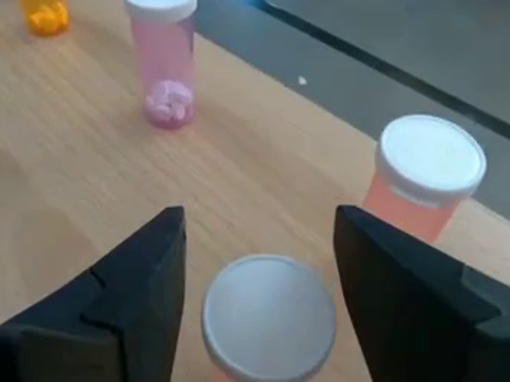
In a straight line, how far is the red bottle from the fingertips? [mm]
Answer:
Something like 25 mm.
